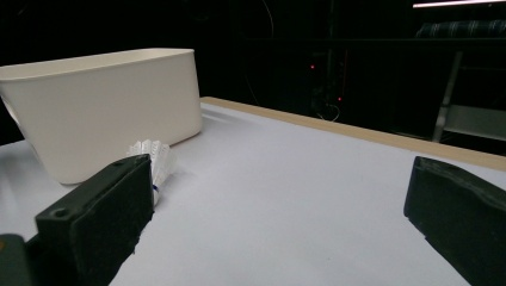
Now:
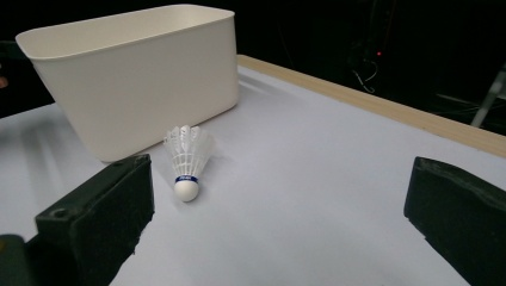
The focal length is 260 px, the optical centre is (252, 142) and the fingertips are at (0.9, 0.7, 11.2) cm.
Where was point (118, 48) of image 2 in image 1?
[84, 72]
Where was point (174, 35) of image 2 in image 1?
[138, 64]
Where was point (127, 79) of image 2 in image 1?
[91, 101]
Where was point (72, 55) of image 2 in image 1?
[40, 77]
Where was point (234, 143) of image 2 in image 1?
[198, 162]
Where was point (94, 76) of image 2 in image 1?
[61, 97]
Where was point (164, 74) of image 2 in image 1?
[127, 98]
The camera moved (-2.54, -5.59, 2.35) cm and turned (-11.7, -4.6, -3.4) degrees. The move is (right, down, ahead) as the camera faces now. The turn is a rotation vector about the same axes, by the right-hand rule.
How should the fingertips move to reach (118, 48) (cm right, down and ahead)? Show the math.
Match in image 1: (84, 72)
Lens distortion: small
Without the rotation = (84, 72) rotated by (11.7, 4.6, 3.4) degrees = (106, 6)
Disparity in y = 6 − 48 = -42 px
Pixels from centre = 6 − 142 = -136 px
Depth = (focal length × move down − pixels from centre × move ahead) / disparity = (260 × (-5.59) − (-136) × 2.35) / (-42) = (-1453.4 − (-319.6)) / (-42) = -1133.8 / (-42) = 27.0 cm
Right of the camera ≈ -14.1 cm
Down from the camera ≈ -9.9 cm
From the fingertips = (right, down, depth) − fingertips = (-14.1, -9.9, 27.0) − (0.9, 0.7, 11.2) = (-15.0, -10.6, 15.8) cm
Would the fingertips close on that exact spot? no
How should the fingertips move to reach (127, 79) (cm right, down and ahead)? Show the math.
Match in image 1: (91, 101)
Lens distortion: small
Without the rotation = (91, 101) rotated by (11.7, 4.6, 3.4) degrees = (115, 38)
Disparity in y = 38 − 79 = -41 px
Pixels from centre = 38 − 142 = -104 px
Depth = (focal length × move down − pixels from centre × move ahead) / disparity = (260 × (-5.59) − (-104) × 2.35) / (-41) = (-1453.4 − (-244.4)) / (-41) = -1209 / (-41) = 29.5 cm
Right of the camera ≈ -14.3 cm
Down from the camera ≈ -7.3 cm
From the fingertips = (right, down, depth) − fingertips = (-14.3, -7.3, 29.5) − (0.9, 0.7, 11.2) = (-15.2, -8.0, 18.3) cm
Would the fingertips close on that exact spot? no
